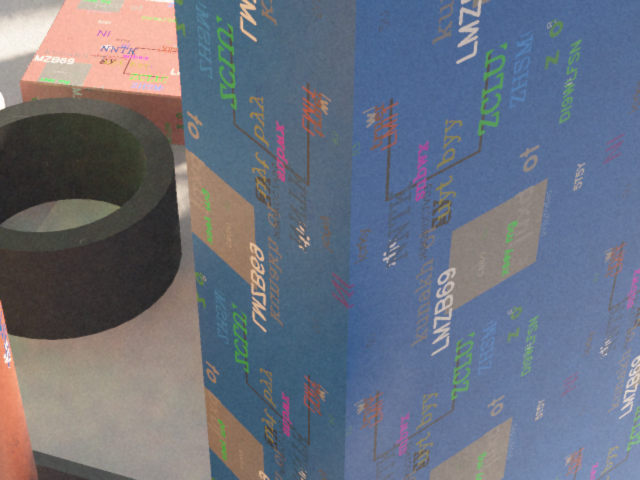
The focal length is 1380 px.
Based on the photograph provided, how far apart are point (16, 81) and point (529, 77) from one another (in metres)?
0.470

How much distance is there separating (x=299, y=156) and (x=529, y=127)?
0.155 feet

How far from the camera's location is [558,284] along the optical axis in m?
0.307

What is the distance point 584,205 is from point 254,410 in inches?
3.48

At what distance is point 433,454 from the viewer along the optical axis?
31.3 centimetres

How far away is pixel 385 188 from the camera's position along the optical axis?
245 millimetres

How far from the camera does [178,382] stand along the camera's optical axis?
0.534 meters

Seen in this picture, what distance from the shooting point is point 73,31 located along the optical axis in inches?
26.14

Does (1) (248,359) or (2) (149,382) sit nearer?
(1) (248,359)

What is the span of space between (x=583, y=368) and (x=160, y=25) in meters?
0.383

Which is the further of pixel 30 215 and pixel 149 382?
pixel 30 215

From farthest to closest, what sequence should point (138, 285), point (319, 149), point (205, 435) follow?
point (138, 285) > point (205, 435) > point (319, 149)

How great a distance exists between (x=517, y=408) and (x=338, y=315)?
0.083 metres

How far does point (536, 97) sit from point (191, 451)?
0.284 meters

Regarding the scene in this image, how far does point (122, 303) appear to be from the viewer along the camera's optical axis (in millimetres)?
551

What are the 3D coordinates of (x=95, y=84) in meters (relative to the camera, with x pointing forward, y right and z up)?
(0.632, -0.103, 0.071)

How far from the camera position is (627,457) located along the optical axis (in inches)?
15.40

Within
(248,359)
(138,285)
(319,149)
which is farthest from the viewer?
(138,285)

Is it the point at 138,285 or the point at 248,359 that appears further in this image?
the point at 138,285

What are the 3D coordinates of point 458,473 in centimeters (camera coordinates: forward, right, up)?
(32.7, 3.3, -5.5)

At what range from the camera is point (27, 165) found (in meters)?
0.596

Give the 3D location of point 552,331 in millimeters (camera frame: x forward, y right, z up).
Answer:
(318, 54, -21)

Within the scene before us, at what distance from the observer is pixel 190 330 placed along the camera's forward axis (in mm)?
555
